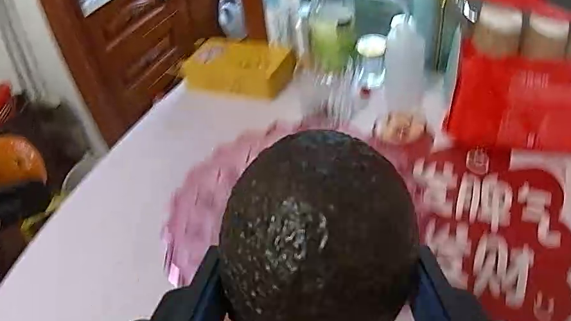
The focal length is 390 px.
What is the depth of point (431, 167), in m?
0.515
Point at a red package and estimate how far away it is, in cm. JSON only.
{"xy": [508, 101], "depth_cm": 46.4}
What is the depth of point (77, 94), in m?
1.251
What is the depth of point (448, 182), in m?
0.495
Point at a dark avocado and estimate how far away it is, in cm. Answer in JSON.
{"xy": [318, 226], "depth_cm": 9.0}
